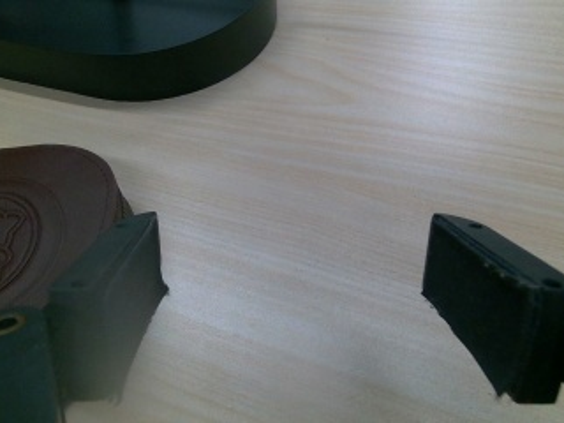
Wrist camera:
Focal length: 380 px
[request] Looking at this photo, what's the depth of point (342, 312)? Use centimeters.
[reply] Roughly 14.4 cm.
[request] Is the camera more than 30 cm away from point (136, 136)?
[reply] Nope.
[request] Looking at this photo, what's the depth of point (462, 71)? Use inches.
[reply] It's about 8.3 in away.
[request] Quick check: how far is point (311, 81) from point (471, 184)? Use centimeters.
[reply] Approximately 9.6 cm.
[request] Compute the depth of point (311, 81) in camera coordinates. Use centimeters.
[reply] About 20.9 cm from the camera.
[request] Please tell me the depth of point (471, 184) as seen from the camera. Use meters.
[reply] The depth is 0.174 m.
